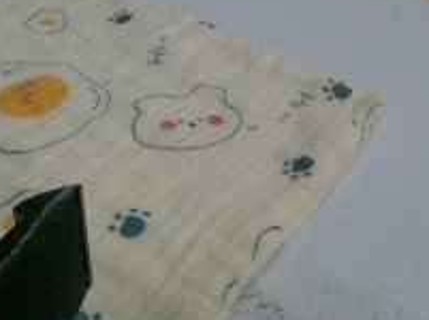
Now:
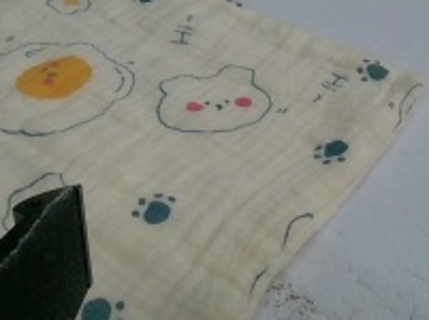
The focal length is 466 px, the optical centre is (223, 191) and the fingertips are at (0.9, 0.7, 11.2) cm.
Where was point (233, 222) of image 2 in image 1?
[206, 235]
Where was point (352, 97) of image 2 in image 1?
[317, 115]
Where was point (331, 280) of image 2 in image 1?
[298, 288]
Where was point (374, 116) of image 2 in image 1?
[339, 133]
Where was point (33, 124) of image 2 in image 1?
[10, 142]
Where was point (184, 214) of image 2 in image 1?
[159, 228]
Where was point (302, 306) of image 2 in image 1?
[271, 313]
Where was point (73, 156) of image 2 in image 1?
[50, 173]
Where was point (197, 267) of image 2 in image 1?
[171, 279]
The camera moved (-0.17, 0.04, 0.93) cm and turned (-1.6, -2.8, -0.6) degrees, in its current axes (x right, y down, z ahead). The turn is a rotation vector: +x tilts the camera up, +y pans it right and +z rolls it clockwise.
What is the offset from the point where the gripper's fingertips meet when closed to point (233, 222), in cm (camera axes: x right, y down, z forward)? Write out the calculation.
In image 1: (206, 235)
Lens distortion: small
Without the rotation = (206, 235) rotated by (1.6, 2.8, 0.6) degrees = (228, 222)
Parallax in x = 228 - 233 = -5 px, too small to triangulate
Depth by eye ≈ 17.9 cm
Right of the camera = (x - centre x) · depth / focal length = (233 - 223) · 17.9 / 466 = 0.4 cm
Down from the camera = (y - centre y) · depth / focal length = (222 - 191) · 17.9 / 466 = 1.2 cm
From the fingertips = (right, down, depth) - fingertips = (0.4, 1.2, 17.9) - (0.9, 0.7, 11.2) = (-0.5, 0.5, 6.7) cm
Between the fingers? no
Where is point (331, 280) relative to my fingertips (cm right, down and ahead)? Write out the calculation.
In image 1: (298, 288)
Lens distortion: small
Without the rotation = (298, 288) rotated by (1.6, 2.8, 0.6) degrees = (320, 276)
Parallax in x = 320 - 331 = -11 px
Pixels from centre = 320 - 223 = 97 px
Depth = (focal length · move right - pixels from centre · move ahead) / parallax = (466 · (-0.17) - 97 · 0.93) / (-11) = (-79.22 - 90.21) / (-11) = -169.43 / (-11) = 15.4 cm
Right of the camera = (x - centre x) · depth / focal length = (331 - 223) · 15.4 / 466 = 3.6 cm
Down from the camera = (y - centre y) · depth / focal length = (280 - 191) · 15.4 / 466 = 2.9 cm
From the fingertips = (right, down, depth) - fingertips = (3.6, 2.9, 15.4) - (0.9, 0.7, 11.2) = (2.7, 2.2, 4.2) cm
Between the fingers? no
